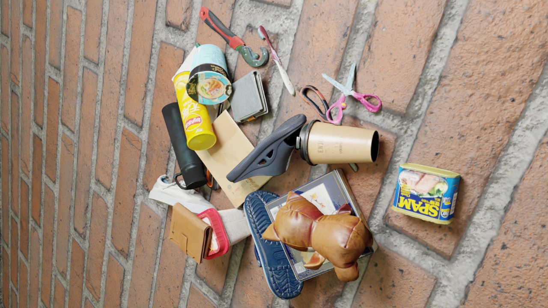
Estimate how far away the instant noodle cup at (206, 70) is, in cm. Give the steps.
Edge pixels: (209, 43), (209, 105)
True span across the line of sight ≈ 15.1 cm
Span in pixels = 105 − 43 = 62 px
Focal length ≈ 390 px
Depth = focal length × true span / span in pixels = 390 × 15.1 / 62 = 95.0 cm
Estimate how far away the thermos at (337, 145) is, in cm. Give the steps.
Edge pixels: (295, 143), (379, 143)
True span across the line of sight ≈ 16.1 cm
Span in pixels = 379 − 295 = 84 px
Depth = focal length × true span / span in pixels = 390 × 16.1 / 84 = 74.8 cm
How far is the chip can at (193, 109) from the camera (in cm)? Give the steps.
Edge pixels: (185, 71), (203, 150)
True span across the line of sight ≈ 20.7 cm
Span in pixels = √((203 − 185)² + (150 − 71)²) = 81 px
Depth = focal length × true span / span in pixels = 390 × 20.7 / 81 = 99.7 cm
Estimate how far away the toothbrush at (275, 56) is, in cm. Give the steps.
Edge pixels: (259, 26), (294, 95)
True span across the line of sight ≈ 17.5 cm
Span in pixels = √((294 − 259)² + (95 − 26)²) = 77 px
Depth = focal length × true span / span in pixels = 390 × 17.5 / 77 = 88.6 cm
